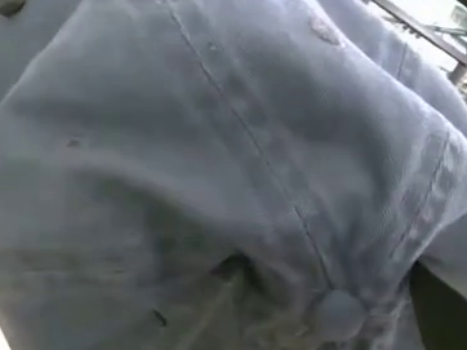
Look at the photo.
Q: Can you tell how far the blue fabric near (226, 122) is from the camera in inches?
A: 4 inches.
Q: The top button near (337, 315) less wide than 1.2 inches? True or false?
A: True.
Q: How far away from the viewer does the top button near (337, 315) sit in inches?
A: 4 inches.
